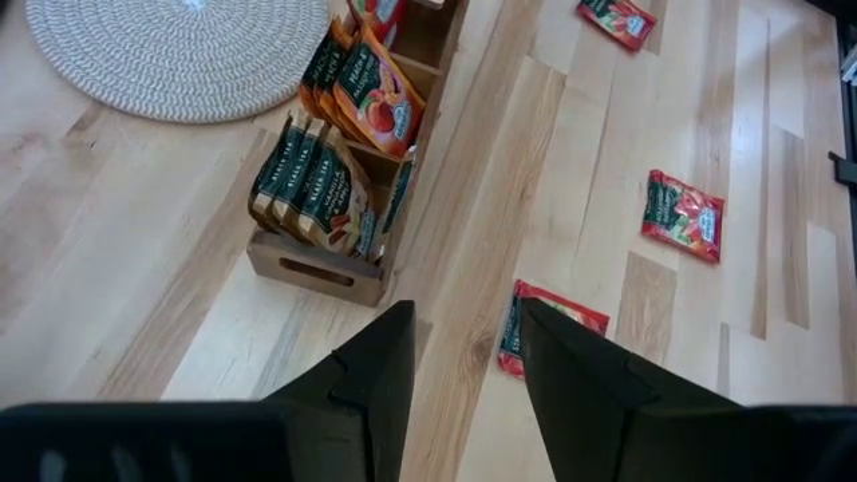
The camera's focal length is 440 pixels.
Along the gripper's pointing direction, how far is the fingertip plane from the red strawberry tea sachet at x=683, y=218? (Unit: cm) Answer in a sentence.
Moving straight along its axis, the tool tip reaches the level of the red strawberry tea sachet at x=683, y=218 after 25.7 cm.

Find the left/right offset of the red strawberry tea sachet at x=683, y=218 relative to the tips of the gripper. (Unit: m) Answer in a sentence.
Measured sideways from the fingers, the position of the red strawberry tea sachet at x=683, y=218 is 0.204 m to the right.

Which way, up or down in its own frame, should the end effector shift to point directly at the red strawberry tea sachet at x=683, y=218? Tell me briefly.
It's down in the gripper's frame.

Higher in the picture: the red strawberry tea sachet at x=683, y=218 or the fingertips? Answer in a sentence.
The red strawberry tea sachet at x=683, y=218 is higher in the picture.

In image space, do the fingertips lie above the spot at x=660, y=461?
Yes.

